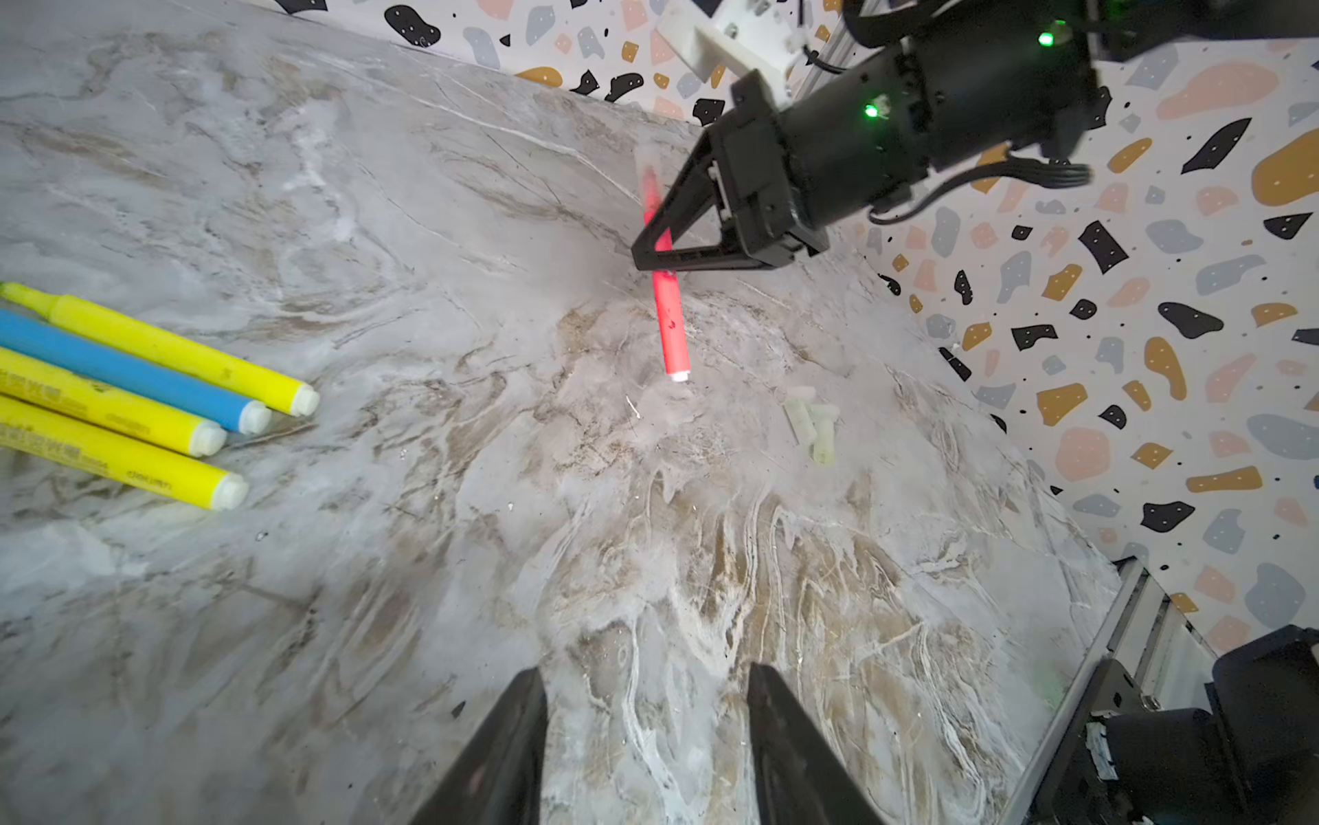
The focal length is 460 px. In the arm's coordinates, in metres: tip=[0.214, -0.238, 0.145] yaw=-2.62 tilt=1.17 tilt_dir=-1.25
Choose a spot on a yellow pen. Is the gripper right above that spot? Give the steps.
Yellow pen: at (130, 459)
Spot straight below the gripper: (506, 764)
Error right in the image ≈ -0.161 m
Error up in the image ≈ 0.087 m
Image right, in the arm's axes = (cos(yaw), sin(yaw)) = (cos(-2.62), sin(-2.62)) = (-0.867, -0.498)
Image up, in the arm's axes = (-sin(yaw), cos(yaw)) = (0.498, -0.867)
Move = error right * image right + error up * image up = -0.161 * (-0.867, -0.498) + 0.087 * (0.498, -0.867) = (0.183, 0.005) m
Goal = tip + move = (0.214, -0.238) + (0.183, 0.005) = (0.397, -0.233) m
Length of the move = sqrt(0.183^2 + 0.005^2) = 0.183 m
Lined up (within 0.02 m)? 0.183 >= 0.02, so no
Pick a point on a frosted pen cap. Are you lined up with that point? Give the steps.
Frosted pen cap: at (254, 419)
Spot straight below the gripper: (506, 764)
Error right in the image ≈ -0.134 m
Error up in the image ≈ 0.115 m
Image right, in the arm's axes = (cos(yaw), sin(yaw)) = (cos(-2.62), sin(-2.62)) = (-0.867, -0.498)
Image up, in the arm's axes = (-sin(yaw), cos(yaw)) = (0.498, -0.867)
Move = error right * image right + error up * image up = -0.134 * (-0.867, -0.498) + 0.115 * (0.498, -0.867) = (0.173, -0.033) m
Goal = tip + move = (0.214, -0.238) + (0.173, -0.033) = (0.387, -0.271) m
Length of the move = sqrt(0.173^2 + (-0.033)^2) = 0.176 m
Lined up (within 0.02 m)? 0.176 >= 0.02, so no
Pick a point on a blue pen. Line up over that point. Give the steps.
Blue pen: at (208, 408)
Spot straight below the gripper: (506, 764)
Error right in the image ≈ -0.150 m
Error up in the image ≈ 0.115 m
Image right, in the arm's axes = (cos(yaw), sin(yaw)) = (cos(-2.62), sin(-2.62)) = (-0.867, -0.498)
Image up, in the arm's axes = (-sin(yaw), cos(yaw)) = (0.498, -0.867)
Move = error right * image right + error up * image up = -0.150 * (-0.867, -0.498) + 0.115 * (0.498, -0.867) = (0.187, -0.025) m
Goal = tip + move = (0.214, -0.238) + (0.187, -0.025) = (0.401, -0.263) m
Length of the move = sqrt(0.187^2 + (-0.025)^2) = 0.189 m
Lined up before moving (within 0.02 m)? 0.189 >= 0.02, so no
